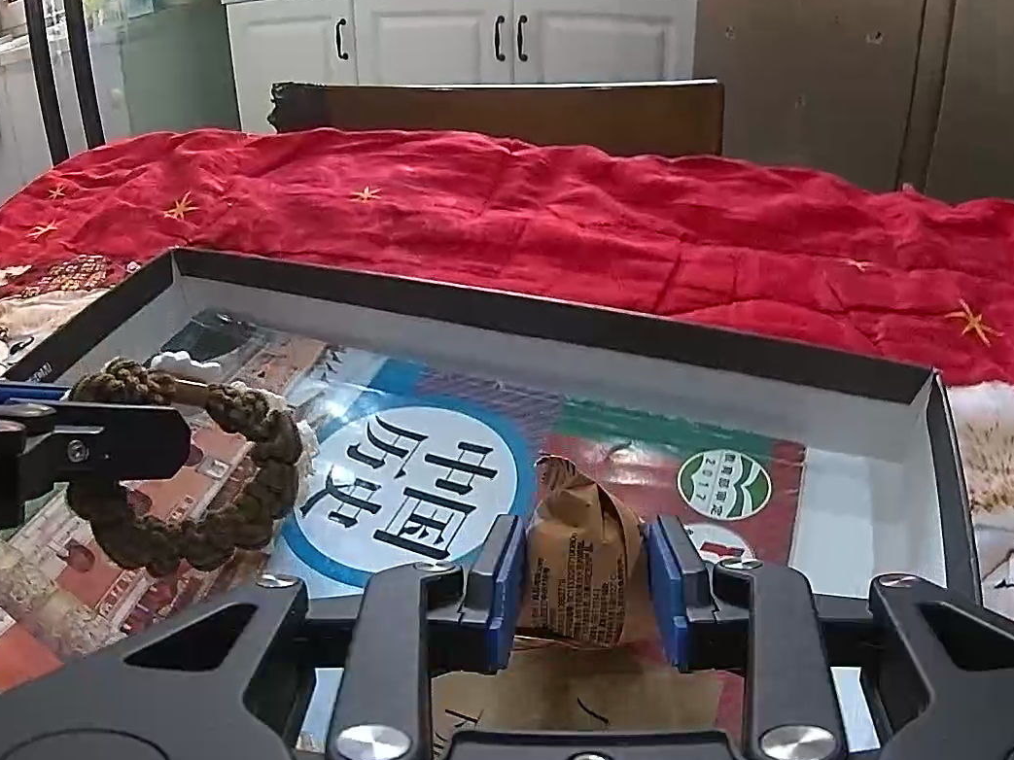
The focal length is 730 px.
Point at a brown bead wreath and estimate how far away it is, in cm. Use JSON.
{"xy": [131, 536], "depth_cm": 15.7}
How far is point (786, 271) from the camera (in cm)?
35.0
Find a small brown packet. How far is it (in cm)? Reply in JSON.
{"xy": [584, 585], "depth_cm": 13.1}
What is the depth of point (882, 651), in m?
0.08
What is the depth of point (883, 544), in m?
0.20
